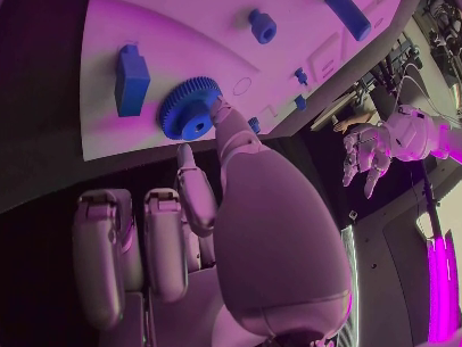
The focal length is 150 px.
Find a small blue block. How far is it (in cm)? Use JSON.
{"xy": [131, 82], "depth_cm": 5.8}
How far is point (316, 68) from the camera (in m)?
0.19
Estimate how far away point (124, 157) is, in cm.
14.6
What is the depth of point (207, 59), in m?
0.10
